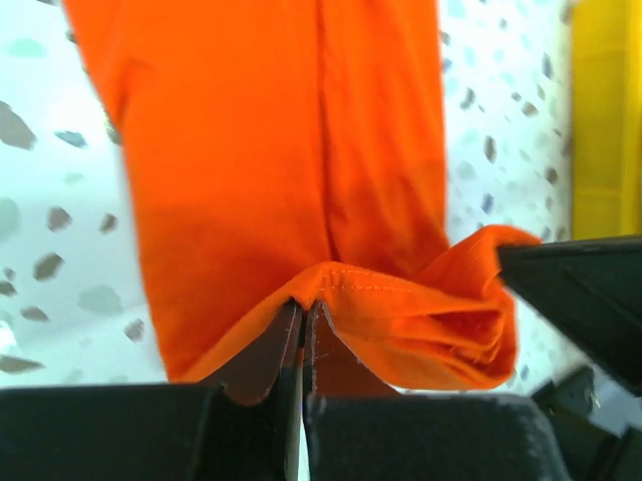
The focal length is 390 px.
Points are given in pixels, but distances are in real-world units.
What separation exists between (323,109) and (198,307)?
137 millimetres

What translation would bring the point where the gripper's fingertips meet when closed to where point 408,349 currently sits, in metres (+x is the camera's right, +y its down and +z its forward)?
(0.043, 0.021, 0.019)

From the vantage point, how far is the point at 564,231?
0.402 metres

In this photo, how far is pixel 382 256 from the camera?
27.0cm

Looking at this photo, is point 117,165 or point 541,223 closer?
point 117,165

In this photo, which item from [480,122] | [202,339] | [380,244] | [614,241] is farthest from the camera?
[480,122]

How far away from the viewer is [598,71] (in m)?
0.340

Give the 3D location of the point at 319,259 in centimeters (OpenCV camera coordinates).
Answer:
(-0.5, 0.9, 24.1)

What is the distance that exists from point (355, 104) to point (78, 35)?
0.480 feet

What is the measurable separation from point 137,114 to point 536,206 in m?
0.344

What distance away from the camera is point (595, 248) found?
167 mm

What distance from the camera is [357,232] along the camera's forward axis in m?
0.256

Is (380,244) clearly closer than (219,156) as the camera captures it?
No

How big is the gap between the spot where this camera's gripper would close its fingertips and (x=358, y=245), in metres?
0.116

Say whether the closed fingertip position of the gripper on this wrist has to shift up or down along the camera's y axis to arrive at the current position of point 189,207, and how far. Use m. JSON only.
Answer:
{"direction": "up", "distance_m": 0.043}

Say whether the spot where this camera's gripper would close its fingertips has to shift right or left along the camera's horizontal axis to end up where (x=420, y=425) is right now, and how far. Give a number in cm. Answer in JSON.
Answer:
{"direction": "right", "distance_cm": 1.6}

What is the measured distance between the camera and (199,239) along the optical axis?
204 mm

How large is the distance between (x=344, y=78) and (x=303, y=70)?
28mm

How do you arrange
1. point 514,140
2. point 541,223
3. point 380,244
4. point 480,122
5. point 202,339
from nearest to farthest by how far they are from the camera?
point 202,339, point 380,244, point 480,122, point 514,140, point 541,223

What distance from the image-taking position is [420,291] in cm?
16.1

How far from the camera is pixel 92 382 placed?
197 millimetres

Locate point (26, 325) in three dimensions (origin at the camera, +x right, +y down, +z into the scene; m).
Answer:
(-0.139, 0.038, 0.179)

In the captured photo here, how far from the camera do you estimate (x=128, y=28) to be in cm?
17.2

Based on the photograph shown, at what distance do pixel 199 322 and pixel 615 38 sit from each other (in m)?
0.389

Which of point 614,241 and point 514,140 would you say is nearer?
point 614,241

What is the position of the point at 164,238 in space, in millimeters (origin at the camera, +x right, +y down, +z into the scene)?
(-83, -2, 197)

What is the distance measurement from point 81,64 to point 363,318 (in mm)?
168
